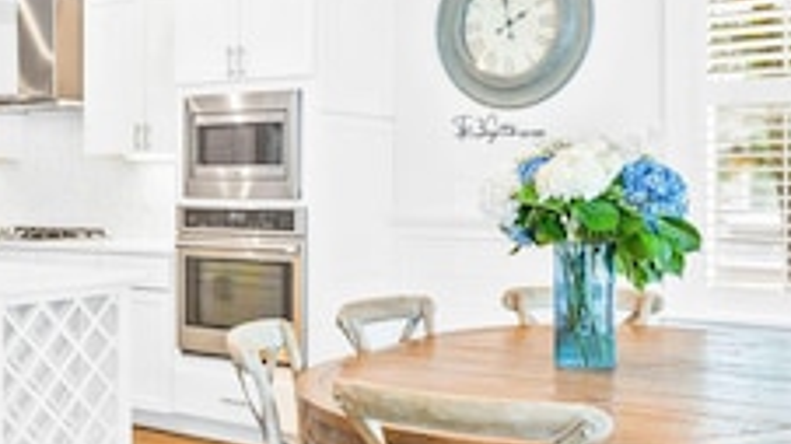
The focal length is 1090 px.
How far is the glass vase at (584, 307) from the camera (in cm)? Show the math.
Opposite edges: (583, 242), (584, 372)
True span ≈ 30.2 cm
Span in the image = sqrt((584 - 583)^2 + (372 - 242)^2) = 130 px
Distance from the camera = focal length * true span / span in the image = 1090 * 30.2 / 130 = 253.2 cm
